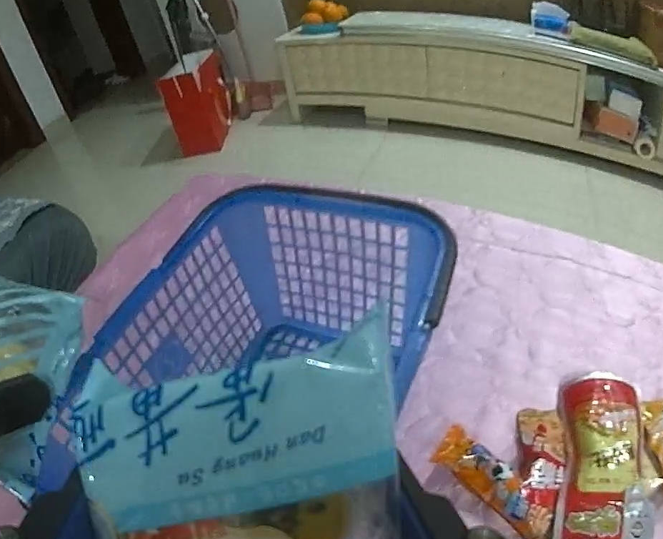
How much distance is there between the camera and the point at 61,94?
2.502 m

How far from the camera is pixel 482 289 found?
401 mm

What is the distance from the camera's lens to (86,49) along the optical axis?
3.192 m

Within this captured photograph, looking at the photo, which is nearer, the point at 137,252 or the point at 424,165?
the point at 137,252

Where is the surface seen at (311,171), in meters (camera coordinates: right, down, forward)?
(-0.058, -0.331, 1.466)

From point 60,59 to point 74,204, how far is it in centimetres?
254.8

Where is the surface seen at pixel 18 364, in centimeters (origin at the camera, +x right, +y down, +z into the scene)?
(-11.0, 3.1, 12.3)

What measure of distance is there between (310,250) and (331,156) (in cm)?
126.0

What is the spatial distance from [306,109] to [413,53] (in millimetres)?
585

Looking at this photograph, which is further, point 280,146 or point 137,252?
point 280,146

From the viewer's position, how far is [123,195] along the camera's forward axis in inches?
61.81

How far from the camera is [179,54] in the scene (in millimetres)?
1928

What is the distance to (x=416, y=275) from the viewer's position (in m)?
0.294

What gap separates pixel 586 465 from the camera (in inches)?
9.40

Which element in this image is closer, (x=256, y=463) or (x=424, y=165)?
(x=256, y=463)

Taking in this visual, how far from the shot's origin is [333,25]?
4.861ft

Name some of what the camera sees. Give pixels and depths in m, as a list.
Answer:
- pink quilted cloth [599, 309]: 0.371 m
- light-blue pastry bag [241, 459]: 0.084 m

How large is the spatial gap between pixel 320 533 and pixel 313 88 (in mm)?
1757
